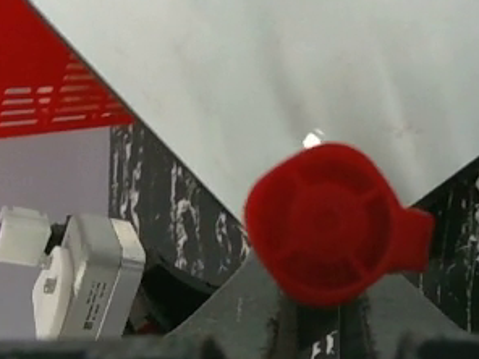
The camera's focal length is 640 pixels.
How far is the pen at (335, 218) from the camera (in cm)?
7.6
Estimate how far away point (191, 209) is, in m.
0.631
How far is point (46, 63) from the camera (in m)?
0.579
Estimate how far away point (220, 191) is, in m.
0.416
